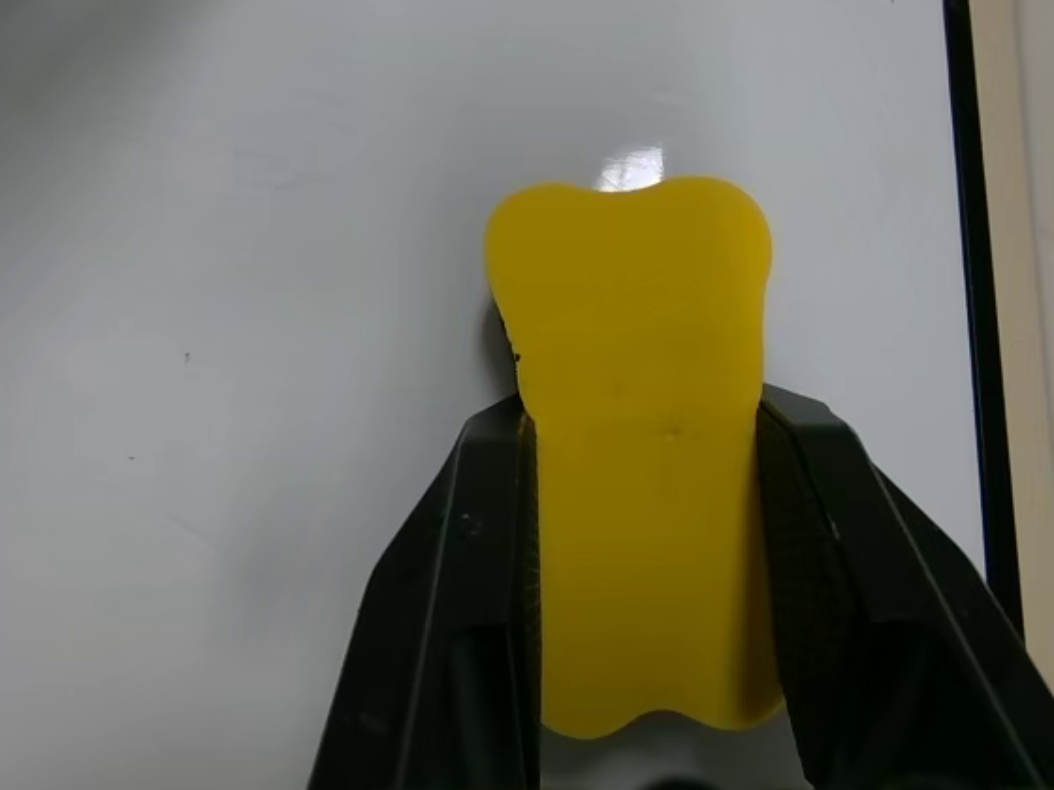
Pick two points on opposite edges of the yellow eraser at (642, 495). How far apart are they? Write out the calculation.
Physical size ≈ 6.2 cm
Opposite edges: (625, 189), (654, 710)
Apparent size = sqrt((654 - 625)^2 + (710 - 189)^2) = 522 px
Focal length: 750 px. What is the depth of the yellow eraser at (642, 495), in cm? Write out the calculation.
Depth = focal length * physical size / apparent size = 750 * 6.2 / 522 = 8.9 cm
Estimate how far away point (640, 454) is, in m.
0.088
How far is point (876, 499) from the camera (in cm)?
7.0
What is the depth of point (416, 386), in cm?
10.6
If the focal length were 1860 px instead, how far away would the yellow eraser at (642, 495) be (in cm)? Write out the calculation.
Depth = focal length * physical size / apparent size = 1860 * 6.2 / 522 = 22.1 cm
